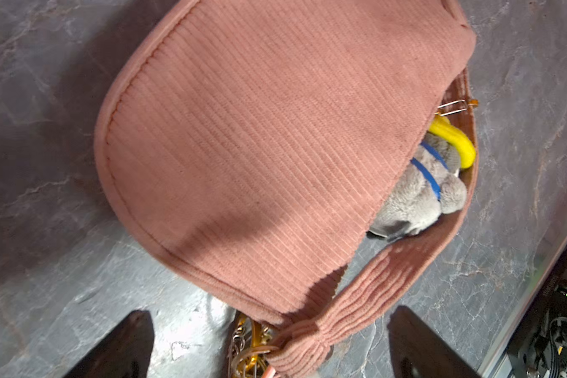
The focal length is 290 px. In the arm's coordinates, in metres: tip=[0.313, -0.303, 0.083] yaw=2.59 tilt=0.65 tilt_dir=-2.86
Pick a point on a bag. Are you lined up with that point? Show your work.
Bag: at (283, 119)
Spot straight below the gripper: (227, 275)
Offset right in the picture ≈ 0.025 m
Offset up in the picture ≈ 0.068 m
Picture right, in the arm's axes = (cos(yaw), sin(yaw)) = (cos(2.59), sin(2.59)) = (-0.852, 0.524)
Picture up, in the arm's axes = (-sin(yaw), cos(yaw)) = (-0.524, -0.852)
Move = offset right × picture right + offset up × picture up = 0.025 × (-0.852, 0.524) + 0.068 × (-0.524, -0.852) = (-0.057, -0.045) m
New position = tip + move = (0.313, -0.303) + (-0.057, -0.045) = (0.256, -0.348) m
Length of the move = √((-0.057)² + (-0.045)²) = 0.073 m
Lined up (within 0.02 m)? 0.073 ≥ 0.02, so no
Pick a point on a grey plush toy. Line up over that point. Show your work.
Grey plush toy: at (420, 195)
Spot straight below the gripper: (227, 275)
Offset right in the picture ≈ 0.099 m
Offset up in the picture ≈ 0.032 m
Picture right, in the arm's axes = (cos(yaw), sin(yaw)) = (cos(2.59), sin(2.59)) = (-0.852, 0.524)
Picture up, in the arm's axes = (-sin(yaw), cos(yaw)) = (-0.524, -0.852)
Move = offset right × picture right + offset up × picture up = 0.099 × (-0.852, 0.524) + 0.032 × (-0.524, -0.852) = (-0.101, 0.025) m
New position = tip + move = (0.313, -0.303) + (-0.101, 0.025) = (0.212, -0.278) m
Length of the move = √((-0.101)² + 0.025²) = 0.104 m
Lined up already (within 0.02 m)? 0.104 ≥ 0.02, so no
